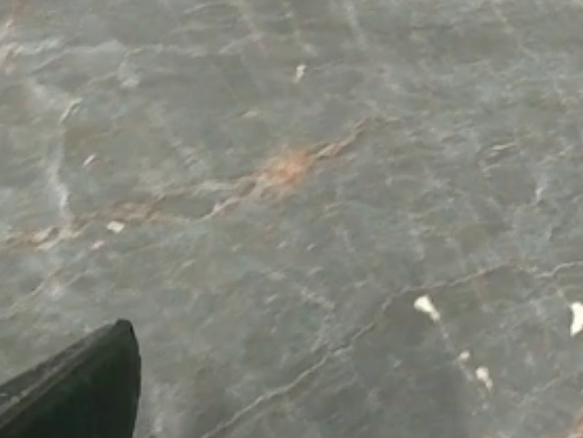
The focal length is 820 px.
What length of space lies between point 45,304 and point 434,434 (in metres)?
0.10

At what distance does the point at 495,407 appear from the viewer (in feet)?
0.70

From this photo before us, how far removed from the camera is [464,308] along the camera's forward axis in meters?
0.23

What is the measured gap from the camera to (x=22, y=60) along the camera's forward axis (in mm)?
242

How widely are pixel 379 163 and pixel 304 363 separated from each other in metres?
0.07

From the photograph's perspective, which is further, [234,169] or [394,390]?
[234,169]

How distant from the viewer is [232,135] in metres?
0.24

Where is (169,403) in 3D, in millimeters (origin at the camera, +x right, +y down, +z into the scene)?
(-29, 44, 198)

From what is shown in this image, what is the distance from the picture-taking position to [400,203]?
241 millimetres

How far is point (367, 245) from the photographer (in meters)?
0.23

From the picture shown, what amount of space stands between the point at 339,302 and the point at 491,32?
12.5cm

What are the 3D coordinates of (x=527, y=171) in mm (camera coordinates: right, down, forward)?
(76, -15, 258)

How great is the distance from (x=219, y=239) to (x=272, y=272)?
0.055ft

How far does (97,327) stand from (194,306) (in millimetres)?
24

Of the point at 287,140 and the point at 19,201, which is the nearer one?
the point at 19,201

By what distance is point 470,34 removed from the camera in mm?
285

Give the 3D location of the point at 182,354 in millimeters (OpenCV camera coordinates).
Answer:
(-26, 33, 205)

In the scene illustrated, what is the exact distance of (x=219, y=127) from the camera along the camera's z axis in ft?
0.80

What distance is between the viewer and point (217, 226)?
0.23 meters

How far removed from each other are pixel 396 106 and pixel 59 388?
0.560ft
